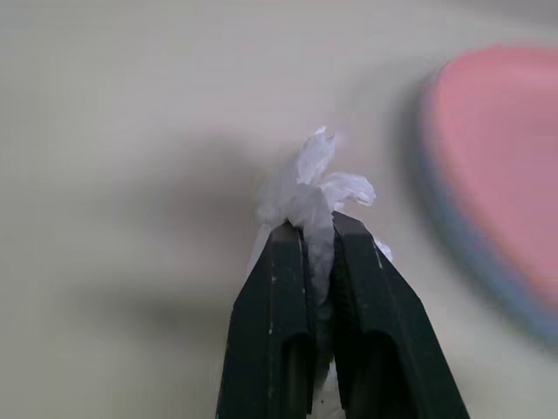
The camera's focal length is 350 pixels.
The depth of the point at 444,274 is 12.6 cm.
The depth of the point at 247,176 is 14.6 cm.
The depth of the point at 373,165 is 15.8 cm.
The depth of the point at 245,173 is 14.7 cm.
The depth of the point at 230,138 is 15.9 cm.
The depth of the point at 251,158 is 15.3 cm.
